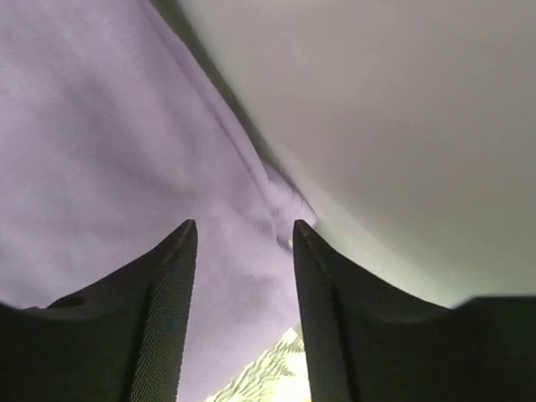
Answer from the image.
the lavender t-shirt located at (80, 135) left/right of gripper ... left
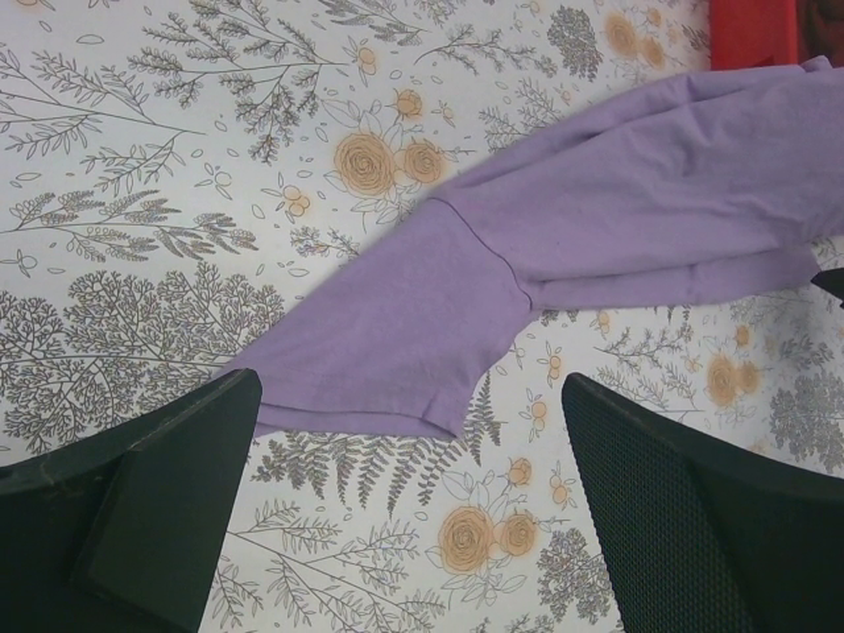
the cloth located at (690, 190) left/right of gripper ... right
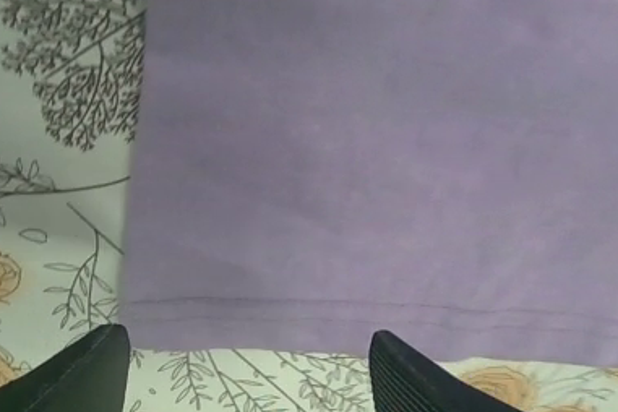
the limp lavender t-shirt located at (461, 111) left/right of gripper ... right
